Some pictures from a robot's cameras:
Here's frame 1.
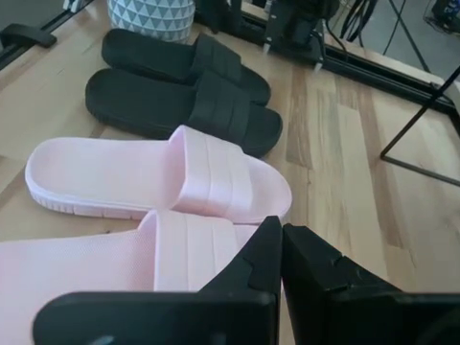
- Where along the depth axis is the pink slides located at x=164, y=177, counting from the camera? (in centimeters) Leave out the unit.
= 31.4
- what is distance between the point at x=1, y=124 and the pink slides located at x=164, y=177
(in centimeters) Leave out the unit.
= 18.3
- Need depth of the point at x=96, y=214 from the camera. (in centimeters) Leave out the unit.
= 29.0
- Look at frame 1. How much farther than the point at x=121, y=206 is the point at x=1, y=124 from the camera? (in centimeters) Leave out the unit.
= 5.2
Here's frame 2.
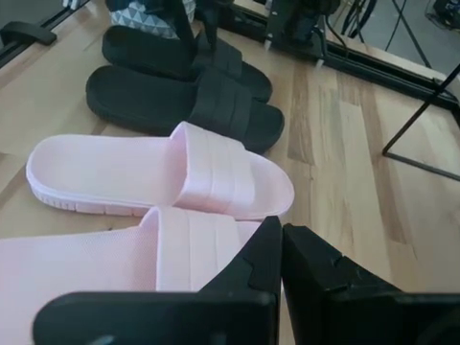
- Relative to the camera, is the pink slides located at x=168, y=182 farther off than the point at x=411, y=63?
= No.
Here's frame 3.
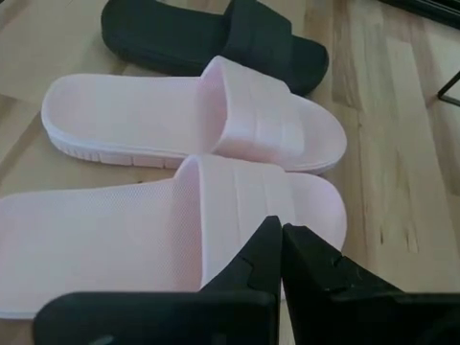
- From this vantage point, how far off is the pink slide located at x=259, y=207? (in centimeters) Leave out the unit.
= 20.1
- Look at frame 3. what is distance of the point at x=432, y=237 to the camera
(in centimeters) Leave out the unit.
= 28.0
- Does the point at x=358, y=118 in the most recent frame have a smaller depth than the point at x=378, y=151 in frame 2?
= Yes.
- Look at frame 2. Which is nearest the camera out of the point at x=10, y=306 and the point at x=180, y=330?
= point at x=180, y=330
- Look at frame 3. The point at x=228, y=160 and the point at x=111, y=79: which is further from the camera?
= point at x=111, y=79
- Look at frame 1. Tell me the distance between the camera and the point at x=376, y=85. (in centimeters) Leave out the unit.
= 61.5
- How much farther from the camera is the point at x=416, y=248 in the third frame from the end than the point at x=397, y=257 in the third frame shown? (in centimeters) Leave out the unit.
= 11.0
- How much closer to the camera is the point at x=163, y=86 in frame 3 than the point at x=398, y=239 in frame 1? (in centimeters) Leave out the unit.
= 9.5
